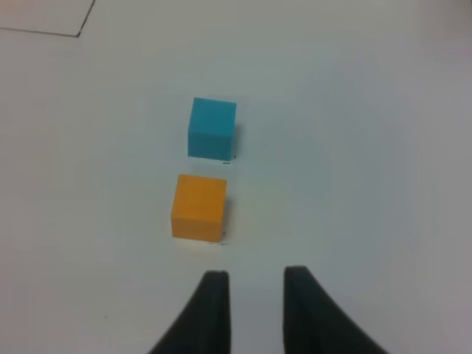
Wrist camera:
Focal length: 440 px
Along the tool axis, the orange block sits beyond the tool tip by 0.226 m.
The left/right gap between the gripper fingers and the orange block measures 0.031 m to the left.
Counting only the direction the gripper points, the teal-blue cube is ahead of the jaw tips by 0.292 m.
